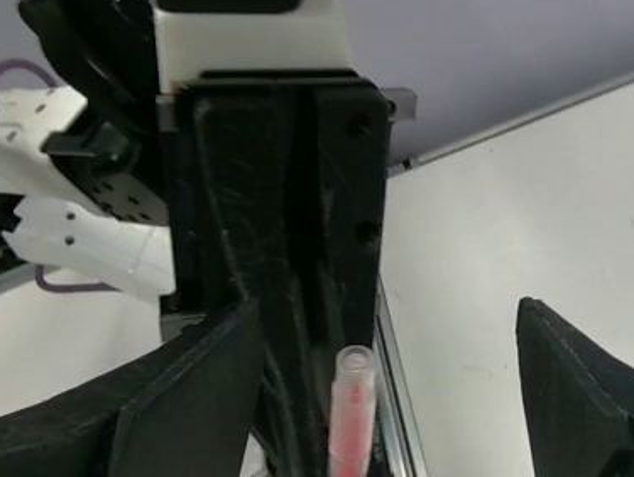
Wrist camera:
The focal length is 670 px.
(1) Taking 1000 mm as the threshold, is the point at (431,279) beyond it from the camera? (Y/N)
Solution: N
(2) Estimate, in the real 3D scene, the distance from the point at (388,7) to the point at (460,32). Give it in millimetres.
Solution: 87 mm
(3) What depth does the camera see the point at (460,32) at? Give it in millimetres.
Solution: 688 mm
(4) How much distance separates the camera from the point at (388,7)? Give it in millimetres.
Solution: 660 mm
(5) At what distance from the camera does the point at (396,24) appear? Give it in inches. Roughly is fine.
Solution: 27 in
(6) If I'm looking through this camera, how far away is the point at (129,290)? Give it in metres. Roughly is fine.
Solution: 0.53 m
